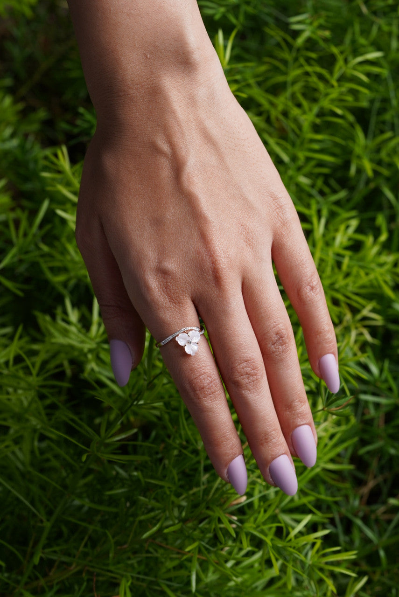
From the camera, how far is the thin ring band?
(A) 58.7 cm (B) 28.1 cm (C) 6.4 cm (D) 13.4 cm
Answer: (B) 28.1 cm
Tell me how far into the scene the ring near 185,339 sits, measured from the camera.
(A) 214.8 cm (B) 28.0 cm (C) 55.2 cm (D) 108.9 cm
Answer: (B) 28.0 cm
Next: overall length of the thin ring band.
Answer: 2.1 cm.
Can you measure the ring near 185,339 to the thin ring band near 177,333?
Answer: 0.4 cm.
